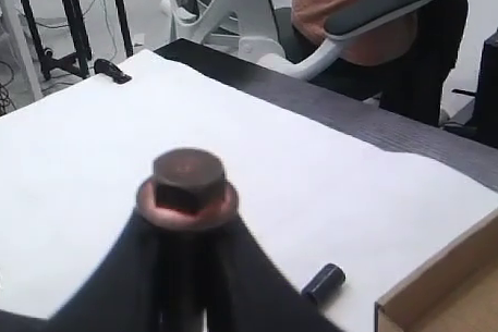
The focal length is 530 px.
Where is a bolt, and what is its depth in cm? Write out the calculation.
Location: (190, 181)
Endpoints: (154, 181), (226, 181)
Span in pixels = 226 - 154 = 72 px
Actual span ≈ 1.4 cm
Depth = focal length · actual span / span in pixels = 530 · 1.4 / 72 = 10.3 cm
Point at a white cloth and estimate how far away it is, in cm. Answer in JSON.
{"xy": [39, 182], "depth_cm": 58.1}
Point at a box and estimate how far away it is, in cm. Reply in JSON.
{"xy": [456, 323], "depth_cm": 37.3}
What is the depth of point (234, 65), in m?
0.77
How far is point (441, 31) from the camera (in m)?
1.34
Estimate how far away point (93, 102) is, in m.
0.72
